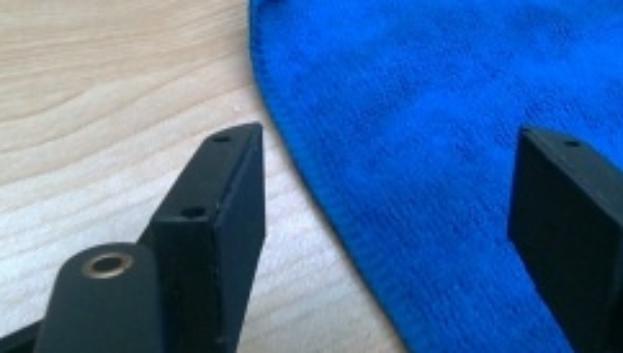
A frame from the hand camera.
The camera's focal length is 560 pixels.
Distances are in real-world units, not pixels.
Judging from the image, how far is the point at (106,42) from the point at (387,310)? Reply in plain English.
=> Looks like 10.8 centimeters.
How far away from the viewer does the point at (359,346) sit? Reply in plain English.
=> It's 12.6 centimeters away.
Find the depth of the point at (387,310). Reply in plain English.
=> The point at (387,310) sits about 13.0 centimeters away.
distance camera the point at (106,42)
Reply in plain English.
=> 16.2 centimeters, roughly.
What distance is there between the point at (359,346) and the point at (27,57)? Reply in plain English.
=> Close to 11.8 centimeters.
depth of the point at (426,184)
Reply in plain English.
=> 14.7 centimeters or so.
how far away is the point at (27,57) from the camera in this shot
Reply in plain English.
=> About 15.6 centimeters from the camera.
